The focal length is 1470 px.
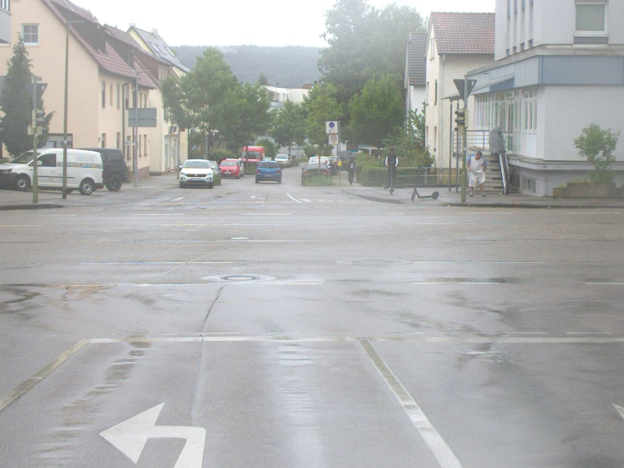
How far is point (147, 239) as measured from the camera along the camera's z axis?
32479 mm

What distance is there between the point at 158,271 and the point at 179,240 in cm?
585

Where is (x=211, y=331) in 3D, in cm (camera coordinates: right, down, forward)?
(-114, 110, 1667)

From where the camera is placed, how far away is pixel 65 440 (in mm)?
9145

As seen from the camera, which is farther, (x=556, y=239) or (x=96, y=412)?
(x=556, y=239)

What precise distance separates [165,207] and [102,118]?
1491 inches

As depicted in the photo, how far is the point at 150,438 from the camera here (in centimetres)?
917

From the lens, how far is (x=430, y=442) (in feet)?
29.9

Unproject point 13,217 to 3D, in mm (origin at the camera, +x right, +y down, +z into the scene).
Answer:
(-7832, -434, 38453)

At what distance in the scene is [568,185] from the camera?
4713 cm

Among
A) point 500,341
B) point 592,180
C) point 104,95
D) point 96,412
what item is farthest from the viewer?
point 104,95

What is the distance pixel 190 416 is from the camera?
10.1 meters

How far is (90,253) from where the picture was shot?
29490mm

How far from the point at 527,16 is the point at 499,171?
814cm

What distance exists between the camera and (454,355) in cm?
1399

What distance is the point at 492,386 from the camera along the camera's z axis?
38.8ft

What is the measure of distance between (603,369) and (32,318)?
321 inches

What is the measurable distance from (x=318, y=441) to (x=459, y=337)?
6891 mm

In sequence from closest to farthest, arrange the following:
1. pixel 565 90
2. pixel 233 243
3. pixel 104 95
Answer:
pixel 233 243 → pixel 565 90 → pixel 104 95

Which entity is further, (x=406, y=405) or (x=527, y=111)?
(x=527, y=111)

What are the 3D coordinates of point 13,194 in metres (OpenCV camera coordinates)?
(-9.95, -1.30, 48.88)

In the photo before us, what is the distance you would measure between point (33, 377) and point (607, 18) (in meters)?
40.2

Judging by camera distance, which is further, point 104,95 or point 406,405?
point 104,95
